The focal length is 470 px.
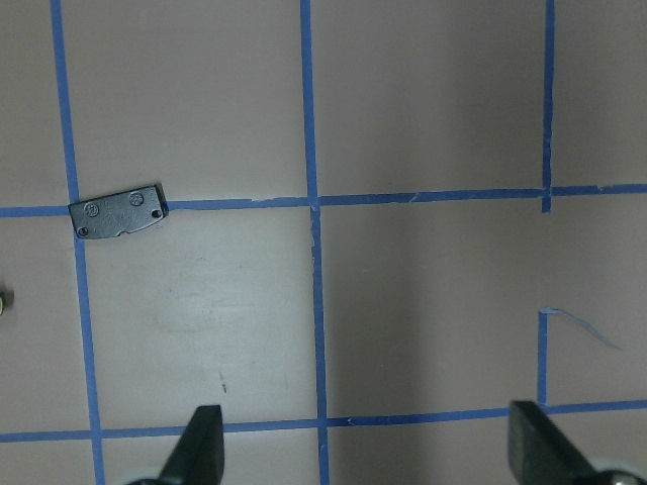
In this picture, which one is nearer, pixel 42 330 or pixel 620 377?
pixel 42 330

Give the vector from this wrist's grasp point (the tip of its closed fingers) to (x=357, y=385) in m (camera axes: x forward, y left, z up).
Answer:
(0.344, -0.021, -0.094)

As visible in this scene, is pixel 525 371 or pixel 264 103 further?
pixel 525 371

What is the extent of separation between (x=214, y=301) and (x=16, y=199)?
0.725ft

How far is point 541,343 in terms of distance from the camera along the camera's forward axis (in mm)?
507

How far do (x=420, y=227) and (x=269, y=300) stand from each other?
0.572 ft

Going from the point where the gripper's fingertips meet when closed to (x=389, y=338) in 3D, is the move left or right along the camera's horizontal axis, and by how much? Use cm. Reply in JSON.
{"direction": "right", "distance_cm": 5.5}

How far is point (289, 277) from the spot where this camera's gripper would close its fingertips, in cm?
33.2

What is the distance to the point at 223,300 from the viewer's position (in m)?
0.488

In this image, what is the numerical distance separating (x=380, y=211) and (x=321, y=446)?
262mm

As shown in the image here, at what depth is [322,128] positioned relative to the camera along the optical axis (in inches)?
18.56

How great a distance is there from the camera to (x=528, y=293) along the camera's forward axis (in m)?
0.500

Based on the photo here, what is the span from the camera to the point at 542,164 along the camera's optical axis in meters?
0.485

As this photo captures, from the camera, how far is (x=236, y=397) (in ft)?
1.642

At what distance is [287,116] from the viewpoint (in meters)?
0.469

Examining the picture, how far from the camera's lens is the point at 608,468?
0.528 meters

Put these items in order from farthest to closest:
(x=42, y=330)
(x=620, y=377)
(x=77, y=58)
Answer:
1. (x=620, y=377)
2. (x=42, y=330)
3. (x=77, y=58)

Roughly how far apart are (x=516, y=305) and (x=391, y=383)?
0.157 m

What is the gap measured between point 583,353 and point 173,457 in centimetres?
51.2

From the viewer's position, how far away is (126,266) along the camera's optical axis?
1.573ft

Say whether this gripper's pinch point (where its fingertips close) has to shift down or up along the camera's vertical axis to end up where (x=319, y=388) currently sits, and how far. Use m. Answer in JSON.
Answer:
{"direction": "down", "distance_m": 0.097}

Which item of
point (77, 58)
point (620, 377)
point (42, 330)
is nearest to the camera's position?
point (77, 58)

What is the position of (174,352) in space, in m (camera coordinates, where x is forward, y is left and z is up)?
(0.492, 0.159, -0.113)

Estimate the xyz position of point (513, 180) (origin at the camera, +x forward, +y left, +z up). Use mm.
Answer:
(485, -193, 66)

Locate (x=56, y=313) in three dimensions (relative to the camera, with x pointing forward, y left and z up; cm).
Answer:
(48.2, 27.8, -7.1)

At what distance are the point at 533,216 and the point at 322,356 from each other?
0.265 meters
